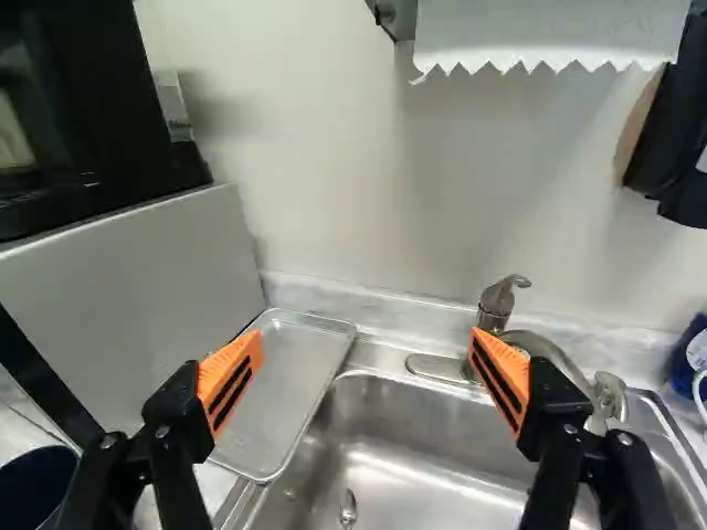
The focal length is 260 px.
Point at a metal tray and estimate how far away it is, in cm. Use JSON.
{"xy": [305, 347], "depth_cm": 52.6}
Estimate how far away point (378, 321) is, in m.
0.563
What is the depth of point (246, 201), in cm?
54.5
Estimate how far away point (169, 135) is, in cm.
36.2
